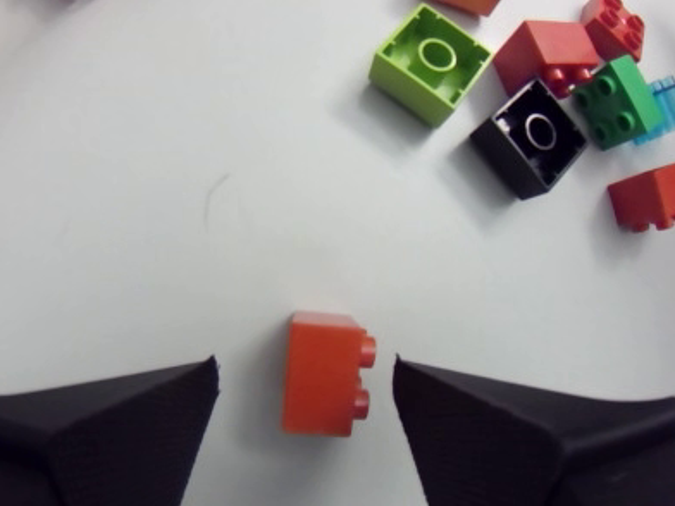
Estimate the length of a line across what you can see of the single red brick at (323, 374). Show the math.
Actual span ~ 2.0 cm
Edge pixels: (285, 371), (361, 377)
Span in pixels = sqrt((361 - 285)**2 + (377 - 371)**2) = 76 px
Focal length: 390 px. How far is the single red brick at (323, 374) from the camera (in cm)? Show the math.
Distance = focal length * actual span / span in pixels = 390 * 2.0 / 76 = 10.3 cm
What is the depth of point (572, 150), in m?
0.112
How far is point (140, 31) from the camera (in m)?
0.134
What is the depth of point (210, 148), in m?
0.133
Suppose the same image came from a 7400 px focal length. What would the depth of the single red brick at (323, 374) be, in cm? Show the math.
Distance = focal length * actual span / span in pixels = 7400 * 2.0 / 76 = 194.7 cm
